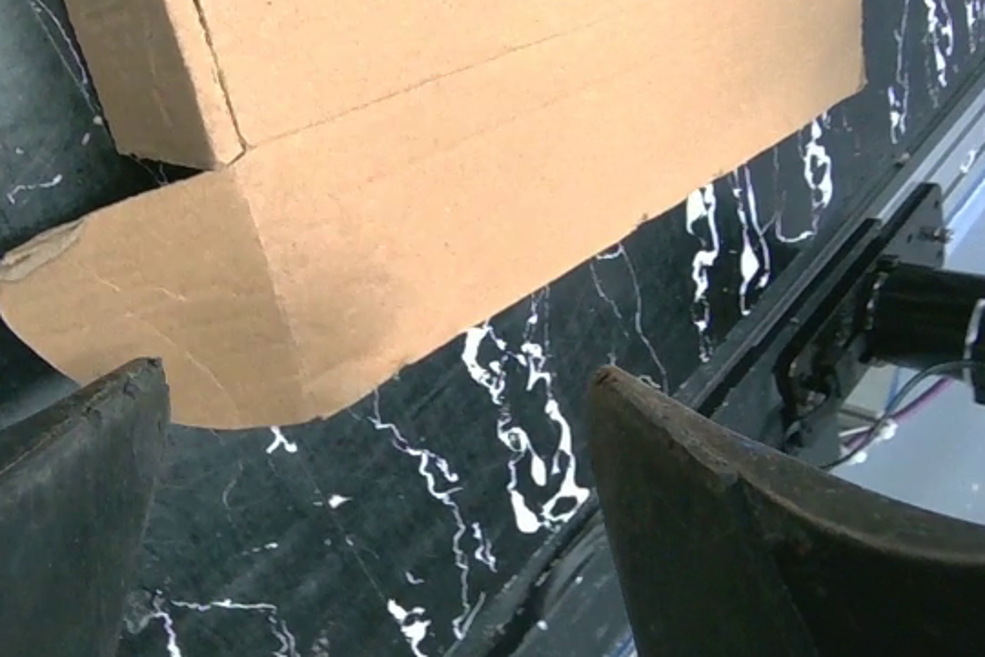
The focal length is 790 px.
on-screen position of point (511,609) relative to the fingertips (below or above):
below
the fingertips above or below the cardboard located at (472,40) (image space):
below
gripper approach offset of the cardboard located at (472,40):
0.074 m
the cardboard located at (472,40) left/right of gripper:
right
